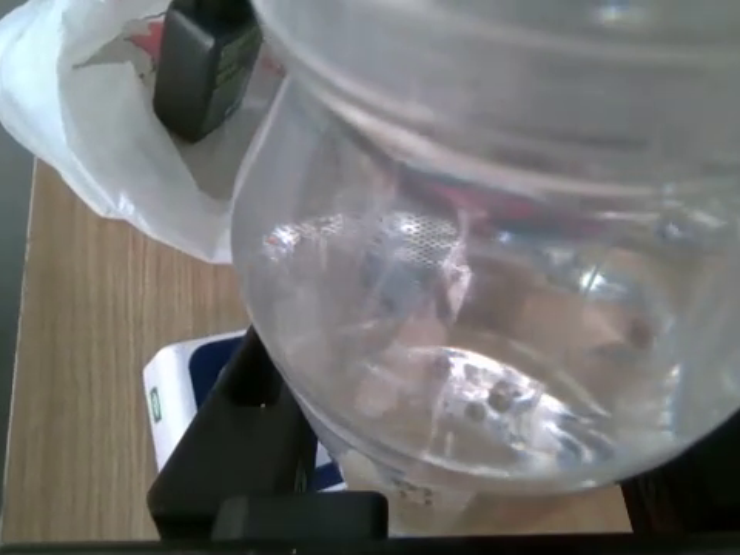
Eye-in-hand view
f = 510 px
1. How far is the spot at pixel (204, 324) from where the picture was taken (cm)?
34.0 centimeters
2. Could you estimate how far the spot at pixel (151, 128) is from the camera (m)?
0.340 meters
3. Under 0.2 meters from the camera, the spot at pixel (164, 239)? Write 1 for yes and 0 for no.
0
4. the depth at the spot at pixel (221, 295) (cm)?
35.1 centimeters
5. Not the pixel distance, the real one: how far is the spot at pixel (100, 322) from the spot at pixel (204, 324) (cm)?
6.0 centimeters
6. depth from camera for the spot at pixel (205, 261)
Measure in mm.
356 millimeters
